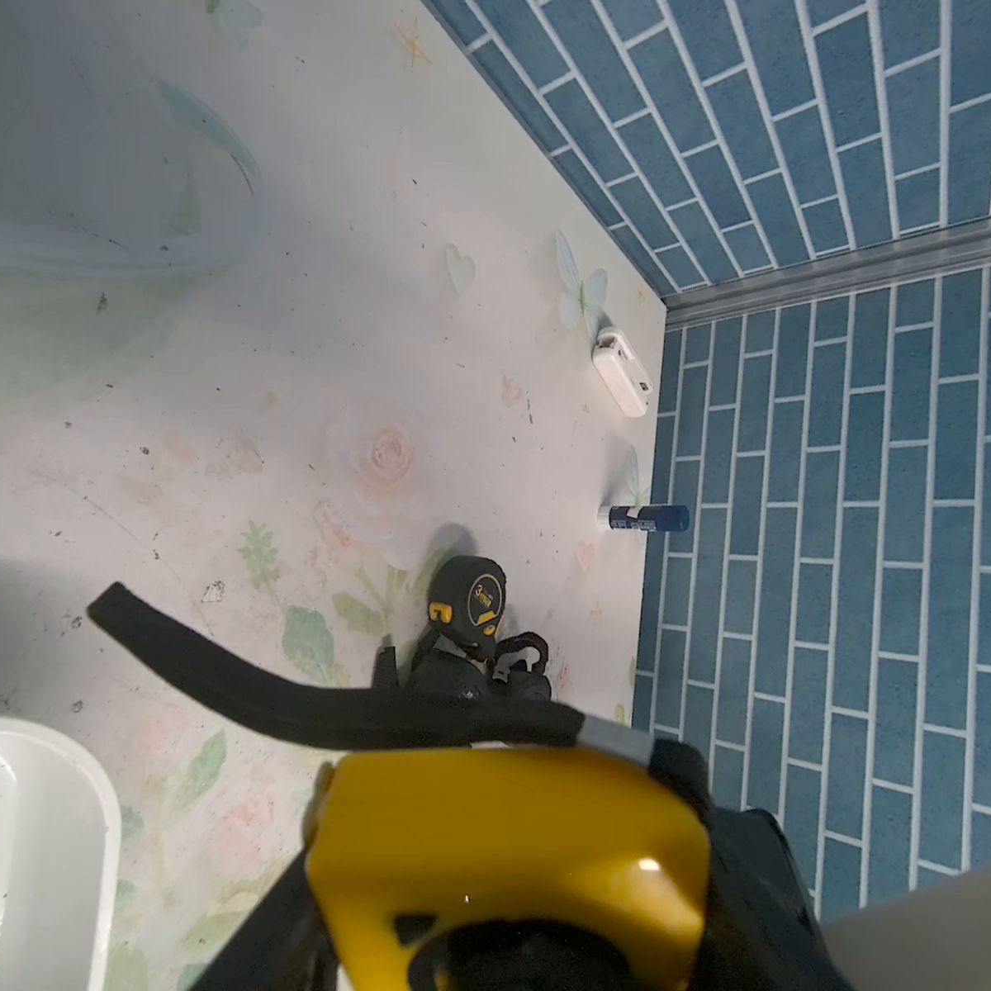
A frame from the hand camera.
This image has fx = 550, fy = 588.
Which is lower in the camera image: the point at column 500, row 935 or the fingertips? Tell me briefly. The point at column 500, row 935 is lower in the camera image.
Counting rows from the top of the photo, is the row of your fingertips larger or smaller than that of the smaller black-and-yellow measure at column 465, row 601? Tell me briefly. The row number is larger for the fingertips.
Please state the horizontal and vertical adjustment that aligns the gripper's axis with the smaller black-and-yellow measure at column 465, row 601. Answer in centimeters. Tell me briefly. The gripper should go 3.5 cm left and 14.0 cm down.
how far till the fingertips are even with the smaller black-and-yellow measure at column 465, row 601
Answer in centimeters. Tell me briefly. 27.9 cm ahead.
